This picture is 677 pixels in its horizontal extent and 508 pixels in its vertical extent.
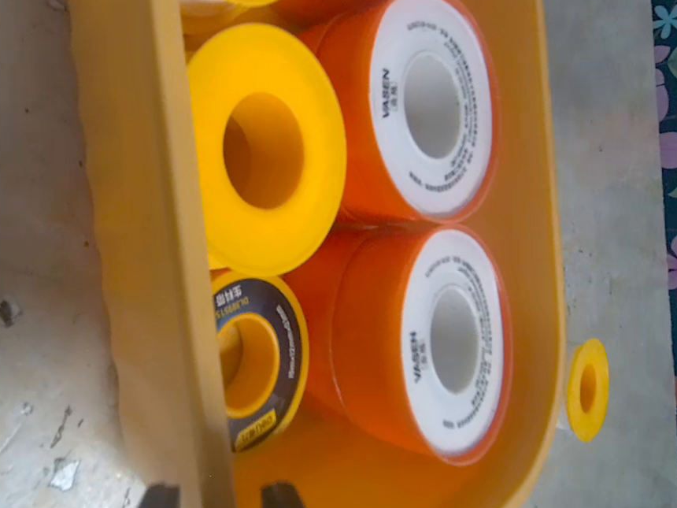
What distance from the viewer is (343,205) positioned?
0.165m

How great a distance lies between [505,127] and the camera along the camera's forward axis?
0.194 metres

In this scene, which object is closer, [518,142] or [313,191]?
[313,191]

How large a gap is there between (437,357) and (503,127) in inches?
3.07

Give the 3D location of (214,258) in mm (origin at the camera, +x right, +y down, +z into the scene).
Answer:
(-27, 1, 112)

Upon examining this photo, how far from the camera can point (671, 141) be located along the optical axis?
2.143 feet

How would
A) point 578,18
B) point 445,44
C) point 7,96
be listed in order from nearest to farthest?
point 7,96 → point 445,44 → point 578,18

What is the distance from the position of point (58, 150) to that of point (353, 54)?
85mm

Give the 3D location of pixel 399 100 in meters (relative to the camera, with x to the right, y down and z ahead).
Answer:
(0.016, -0.041, 0.154)

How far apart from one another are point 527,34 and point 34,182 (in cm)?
16.4

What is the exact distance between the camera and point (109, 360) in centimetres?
14.6

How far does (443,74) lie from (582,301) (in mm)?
305

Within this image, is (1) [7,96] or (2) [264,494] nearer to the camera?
(2) [264,494]

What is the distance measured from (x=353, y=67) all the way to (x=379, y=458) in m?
0.112

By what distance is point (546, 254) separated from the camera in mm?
196

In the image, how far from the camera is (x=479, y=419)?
0.586ft

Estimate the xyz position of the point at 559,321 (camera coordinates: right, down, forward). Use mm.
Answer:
(71, 20, 199)

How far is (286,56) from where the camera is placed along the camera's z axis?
4.84 inches

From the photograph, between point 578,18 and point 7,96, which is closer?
point 7,96

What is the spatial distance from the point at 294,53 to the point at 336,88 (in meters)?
0.026

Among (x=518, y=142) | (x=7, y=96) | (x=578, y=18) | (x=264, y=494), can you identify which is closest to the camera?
(x=264, y=494)

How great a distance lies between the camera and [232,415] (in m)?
0.139

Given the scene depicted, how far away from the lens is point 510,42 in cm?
19.1
